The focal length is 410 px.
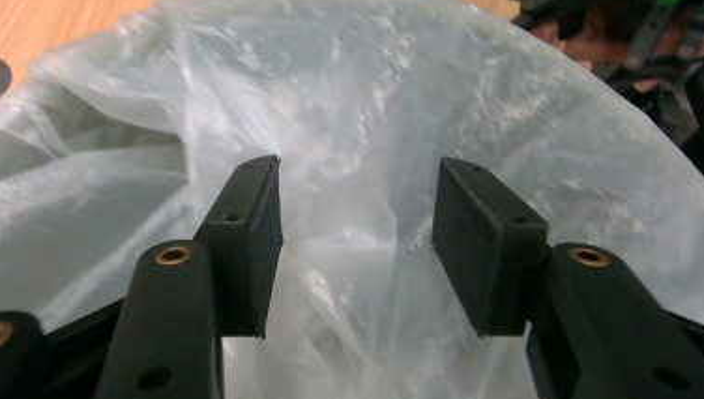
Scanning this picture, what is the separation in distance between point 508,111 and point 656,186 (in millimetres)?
43

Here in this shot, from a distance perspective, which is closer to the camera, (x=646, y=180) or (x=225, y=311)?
(x=225, y=311)

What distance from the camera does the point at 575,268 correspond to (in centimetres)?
7.2

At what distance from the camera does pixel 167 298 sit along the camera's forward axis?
0.062 meters

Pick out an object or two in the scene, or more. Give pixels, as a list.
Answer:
- crinkled white plastic bag (360, 98)

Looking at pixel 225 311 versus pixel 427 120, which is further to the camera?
pixel 427 120

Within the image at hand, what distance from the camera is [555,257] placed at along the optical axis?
7.5 cm

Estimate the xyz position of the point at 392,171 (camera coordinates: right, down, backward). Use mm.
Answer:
(13, -9, -129)

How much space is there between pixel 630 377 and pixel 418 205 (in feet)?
0.267

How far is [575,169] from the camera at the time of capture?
0.118m

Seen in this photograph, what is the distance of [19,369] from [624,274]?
0.306ft

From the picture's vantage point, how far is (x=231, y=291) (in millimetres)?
79

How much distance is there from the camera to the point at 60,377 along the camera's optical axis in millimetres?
60

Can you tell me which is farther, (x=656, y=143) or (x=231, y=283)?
(x=656, y=143)

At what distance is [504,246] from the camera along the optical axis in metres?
0.078

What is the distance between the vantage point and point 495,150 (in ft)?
0.413

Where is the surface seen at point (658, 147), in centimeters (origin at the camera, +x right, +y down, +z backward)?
(8.0, -1.4, -10.9)

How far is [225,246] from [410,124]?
73 mm
